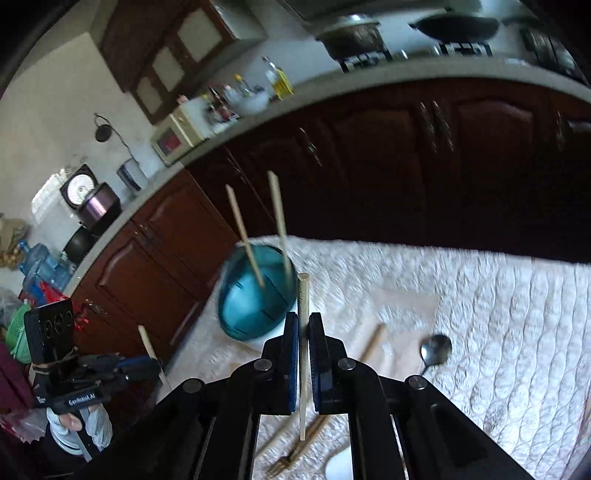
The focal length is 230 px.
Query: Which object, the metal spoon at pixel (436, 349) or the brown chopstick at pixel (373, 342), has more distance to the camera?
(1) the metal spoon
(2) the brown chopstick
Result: 2
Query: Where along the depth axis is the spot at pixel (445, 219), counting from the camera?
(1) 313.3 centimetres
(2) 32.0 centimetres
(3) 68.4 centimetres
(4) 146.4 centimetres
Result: 3
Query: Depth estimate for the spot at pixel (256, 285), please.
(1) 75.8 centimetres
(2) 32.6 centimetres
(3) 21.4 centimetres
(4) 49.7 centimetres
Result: 2
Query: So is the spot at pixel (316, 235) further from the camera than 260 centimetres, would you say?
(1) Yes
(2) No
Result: 2
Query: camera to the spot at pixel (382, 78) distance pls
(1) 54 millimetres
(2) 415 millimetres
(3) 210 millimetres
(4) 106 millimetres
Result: 2
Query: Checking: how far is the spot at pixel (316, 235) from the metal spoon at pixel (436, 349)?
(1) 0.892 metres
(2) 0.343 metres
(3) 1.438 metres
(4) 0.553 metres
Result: 1
